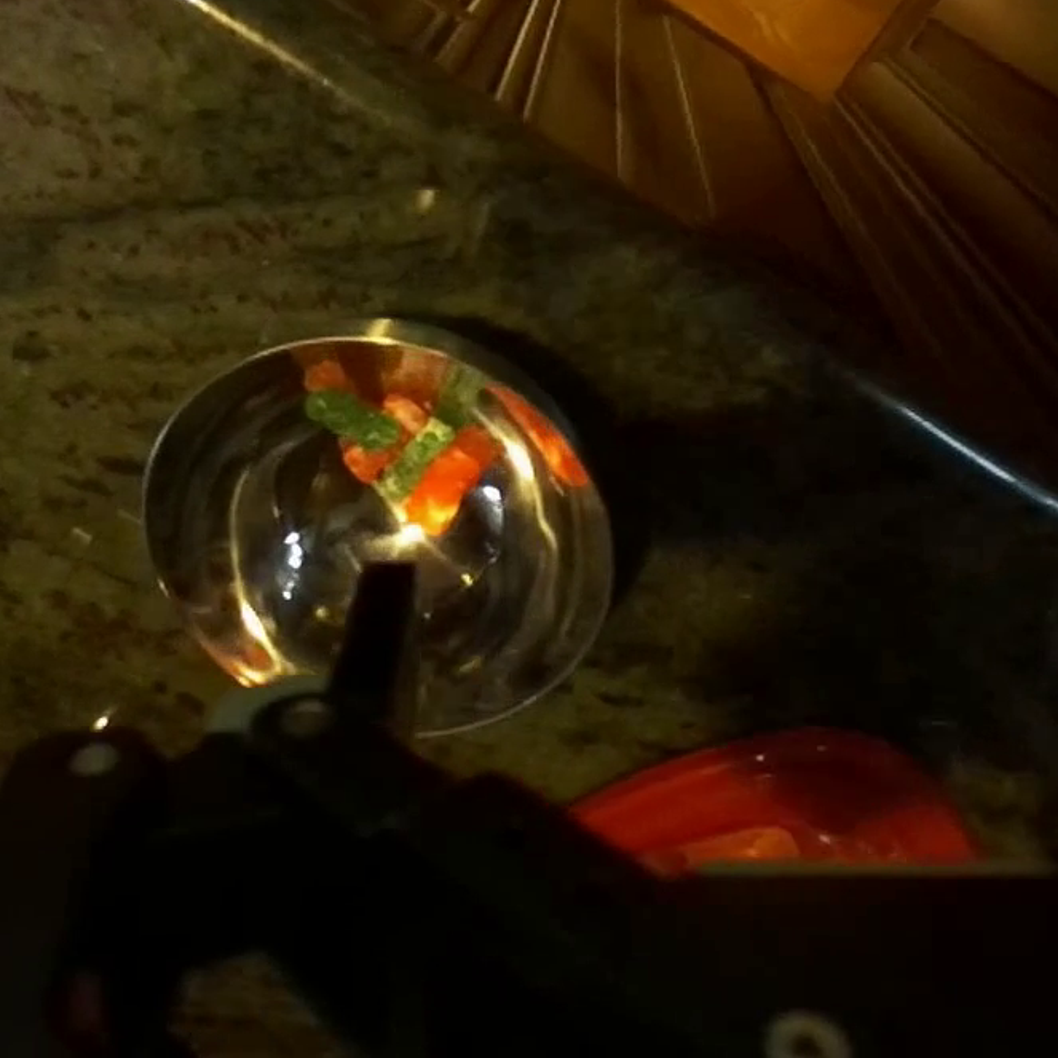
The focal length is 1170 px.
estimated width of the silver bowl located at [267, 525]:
11.7 cm
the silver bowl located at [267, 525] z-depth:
32.6 cm
